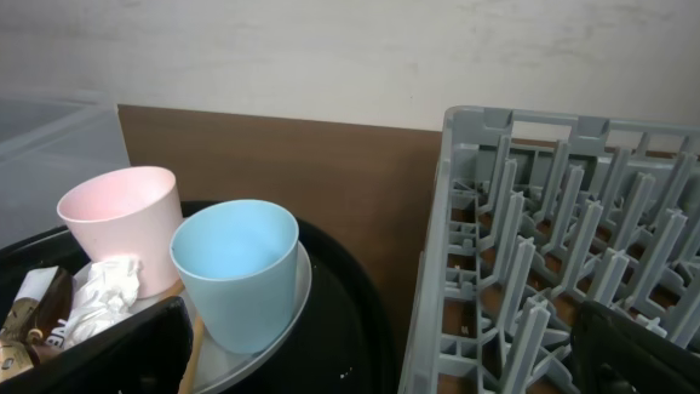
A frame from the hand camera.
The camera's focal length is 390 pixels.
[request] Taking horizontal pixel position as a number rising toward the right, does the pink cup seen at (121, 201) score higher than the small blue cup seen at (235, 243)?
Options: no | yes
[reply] no
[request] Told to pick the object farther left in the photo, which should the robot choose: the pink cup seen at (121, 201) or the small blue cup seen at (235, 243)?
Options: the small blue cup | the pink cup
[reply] the pink cup
